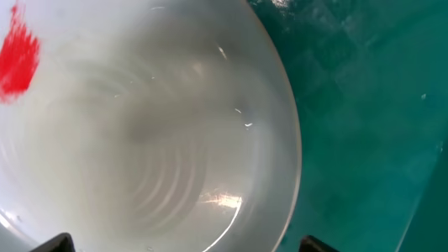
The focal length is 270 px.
> Which horizontal and vertical shift centers the end effector on the plate at (129, 142)?
left by 27 mm, up by 19 mm
> How far ahead along the tool axis is the plate at (129, 142) from the TCP?
roughly 50 mm
